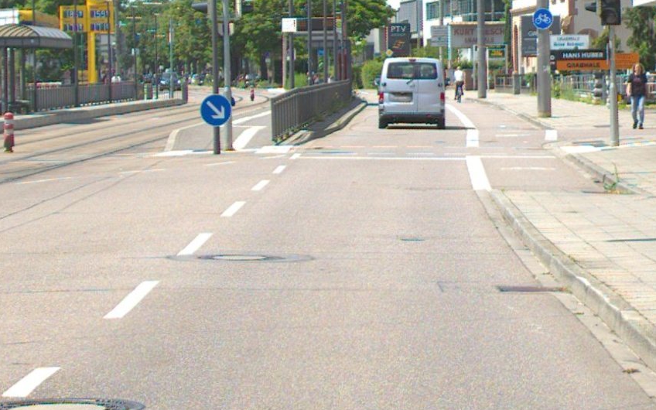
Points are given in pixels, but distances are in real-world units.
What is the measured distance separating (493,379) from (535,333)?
9.01 feet

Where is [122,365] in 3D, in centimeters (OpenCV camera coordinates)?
(-109, 85, 1418)

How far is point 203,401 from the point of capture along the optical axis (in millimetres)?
12544

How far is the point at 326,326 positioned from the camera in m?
16.4

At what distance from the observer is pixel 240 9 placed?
51.3 m

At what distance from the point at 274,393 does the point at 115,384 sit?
908 millimetres

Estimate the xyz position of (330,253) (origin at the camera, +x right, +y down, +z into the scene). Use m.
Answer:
(0.02, 0.42, 23.18)

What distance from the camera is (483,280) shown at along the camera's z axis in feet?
67.1

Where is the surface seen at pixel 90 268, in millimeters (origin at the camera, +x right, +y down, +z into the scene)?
(-1893, 496, 21262)

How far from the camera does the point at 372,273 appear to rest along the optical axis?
67.9 ft

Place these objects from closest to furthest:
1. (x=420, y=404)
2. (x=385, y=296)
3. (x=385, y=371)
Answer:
(x=420, y=404) < (x=385, y=371) < (x=385, y=296)

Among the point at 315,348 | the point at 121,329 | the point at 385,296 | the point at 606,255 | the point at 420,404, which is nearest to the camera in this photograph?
the point at 420,404

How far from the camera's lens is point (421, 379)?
43.9 feet

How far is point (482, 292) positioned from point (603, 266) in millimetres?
1412

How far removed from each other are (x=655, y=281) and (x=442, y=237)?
683 cm

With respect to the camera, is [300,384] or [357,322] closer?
[300,384]

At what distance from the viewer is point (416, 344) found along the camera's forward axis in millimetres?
15307

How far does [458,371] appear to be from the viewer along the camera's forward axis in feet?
45.5

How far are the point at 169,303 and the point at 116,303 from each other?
38 cm

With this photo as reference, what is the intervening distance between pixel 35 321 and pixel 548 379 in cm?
457

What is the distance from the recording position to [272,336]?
51.3 ft

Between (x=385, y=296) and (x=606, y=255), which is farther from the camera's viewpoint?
(x=606, y=255)
